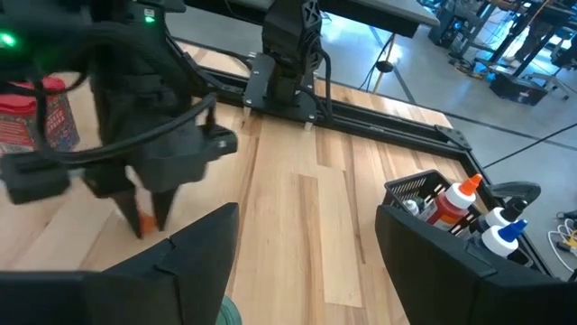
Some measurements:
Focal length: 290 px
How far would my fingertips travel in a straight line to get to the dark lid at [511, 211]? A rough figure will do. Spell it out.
Thirty centimetres.
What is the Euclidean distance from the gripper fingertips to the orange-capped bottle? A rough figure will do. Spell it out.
Twenty-seven centimetres.
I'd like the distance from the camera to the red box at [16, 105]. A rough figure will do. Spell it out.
Twenty-seven centimetres.
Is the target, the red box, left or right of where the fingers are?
Left.
